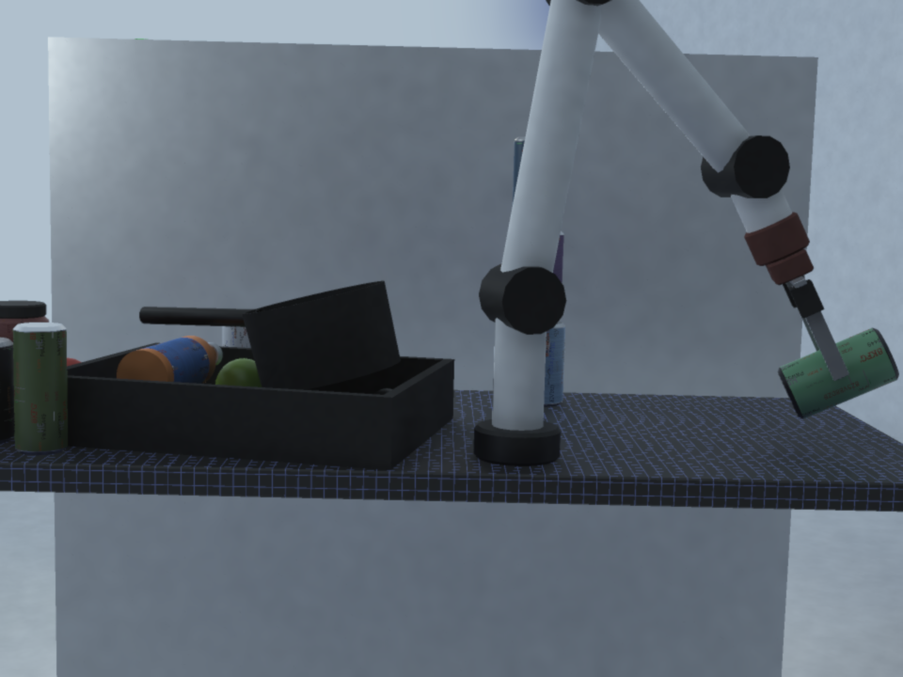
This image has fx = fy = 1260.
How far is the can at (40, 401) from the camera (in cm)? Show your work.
Actual size ≈ 13.7 cm
Opposite edges: (39, 322), (41, 454)
Size in pixels = √((41 − 39)² + (454 − 322)²) = 132 px
Distance = focal length × actual size / size in pixels = 1260 × 13.7 / 132 = 130.8 cm
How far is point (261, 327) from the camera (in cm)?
141.2
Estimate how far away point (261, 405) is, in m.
1.304
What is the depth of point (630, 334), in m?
1.952
